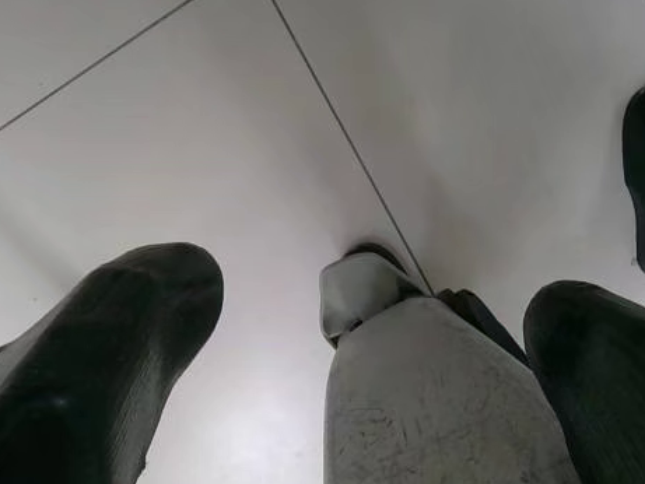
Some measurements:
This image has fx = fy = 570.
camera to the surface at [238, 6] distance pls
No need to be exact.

22 inches

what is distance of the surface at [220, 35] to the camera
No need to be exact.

22 inches

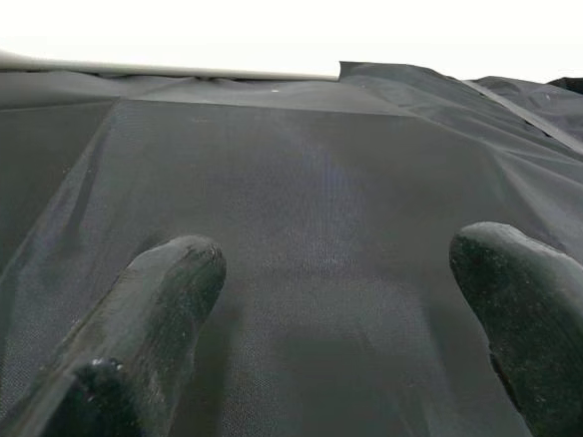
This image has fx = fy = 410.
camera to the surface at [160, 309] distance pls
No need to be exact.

3 inches

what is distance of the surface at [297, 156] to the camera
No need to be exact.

8 inches

